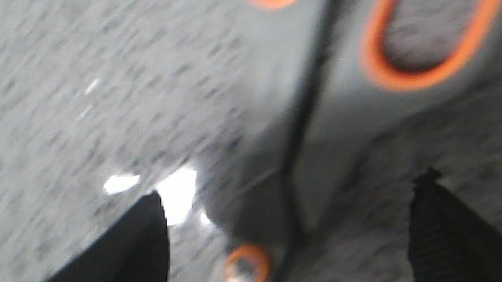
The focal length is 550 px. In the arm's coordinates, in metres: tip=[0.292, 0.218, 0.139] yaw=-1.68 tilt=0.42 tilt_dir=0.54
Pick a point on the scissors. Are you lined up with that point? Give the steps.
Scissors: pixel (314, 120)
Spot straight below the gripper: (320, 202)
Offset right in the picture ≈ 0.000 m
Offset up in the picture ≈ 0.021 m
Picture right, in the arm's axes = (cos(yaw), sin(yaw)) = (cos(-1.68), sin(-1.68)) = (-0.109, -0.994)
Picture up, in the arm's axes = (-sin(yaw), cos(yaw)) = (0.994, -0.109)
Move = offset right × picture right + offset up × picture up = 0.000 × (-0.109, -0.994) + 0.021 × (0.994, -0.109) = (0.021, -0.002) m
Goal = tip + move = (0.292, 0.218) + (0.021, -0.002) = (0.313, 0.216) m
Distance to move = √(0.021² + (-0.002)²) = 0.021 m
Lined up (within 0.02 m)? 0.021 ≥ 0.02, so no
